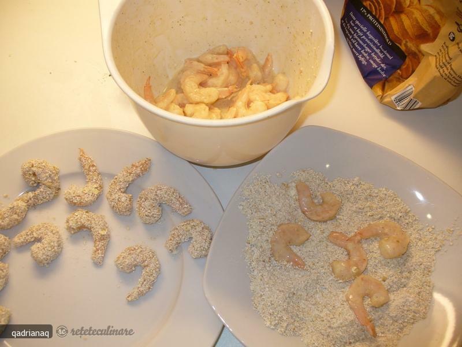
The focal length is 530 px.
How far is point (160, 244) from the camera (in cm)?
58.8
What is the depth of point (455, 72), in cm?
58.4
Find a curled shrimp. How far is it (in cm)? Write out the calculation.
Pixel: (363, 291)
Edge pixels: (367, 274), (367, 331)
Size in pixels = 331 - 274 = 57 px
True size ~ 5.8 cm
Depth = focal length * true size / size in pixels = 530 * 5.8 / 57 = 53.9 cm
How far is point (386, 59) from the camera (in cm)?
65.8
